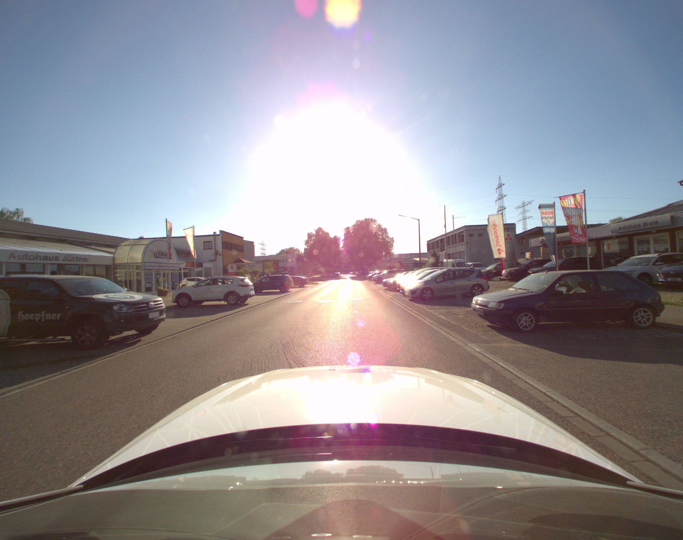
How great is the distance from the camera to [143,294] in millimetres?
7557

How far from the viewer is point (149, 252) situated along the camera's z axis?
21.7 meters

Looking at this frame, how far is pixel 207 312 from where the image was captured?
11.8 metres

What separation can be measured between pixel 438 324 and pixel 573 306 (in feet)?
9.72

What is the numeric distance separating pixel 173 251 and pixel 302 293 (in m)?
13.4

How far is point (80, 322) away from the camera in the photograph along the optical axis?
20.8 ft

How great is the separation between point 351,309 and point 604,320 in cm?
749

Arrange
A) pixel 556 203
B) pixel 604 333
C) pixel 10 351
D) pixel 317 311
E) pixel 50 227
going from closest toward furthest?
pixel 604 333 < pixel 10 351 < pixel 317 311 < pixel 556 203 < pixel 50 227

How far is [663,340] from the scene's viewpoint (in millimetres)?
4624

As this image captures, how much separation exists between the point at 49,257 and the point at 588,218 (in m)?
32.9

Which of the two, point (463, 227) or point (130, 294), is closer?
point (130, 294)

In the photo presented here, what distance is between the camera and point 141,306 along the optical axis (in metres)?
6.86

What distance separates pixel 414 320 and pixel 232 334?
525 centimetres

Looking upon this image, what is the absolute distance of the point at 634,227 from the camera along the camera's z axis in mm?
15042

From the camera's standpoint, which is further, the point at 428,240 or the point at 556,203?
the point at 428,240

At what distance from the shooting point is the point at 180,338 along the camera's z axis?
697 cm

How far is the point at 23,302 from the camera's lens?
20.4 feet

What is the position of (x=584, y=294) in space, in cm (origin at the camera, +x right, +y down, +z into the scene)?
(533, 58, 571)

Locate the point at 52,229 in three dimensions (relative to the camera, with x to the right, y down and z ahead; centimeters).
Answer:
(-3061, -398, 2661)

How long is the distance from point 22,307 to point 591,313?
13252 mm

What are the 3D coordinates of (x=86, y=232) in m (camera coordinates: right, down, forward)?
(-33.05, -4.49, 32.50)

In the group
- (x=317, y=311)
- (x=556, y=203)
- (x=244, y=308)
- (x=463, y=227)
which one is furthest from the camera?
(x=463, y=227)

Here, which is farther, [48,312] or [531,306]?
[48,312]
